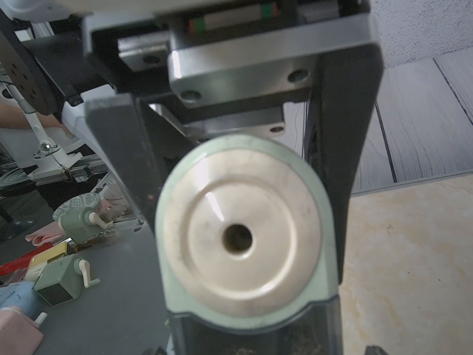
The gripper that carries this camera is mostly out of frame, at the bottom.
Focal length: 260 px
Measured left/right from the fingertips, the pencil sharpener seen at x=245, y=217 sits 0.6 cm to the left.
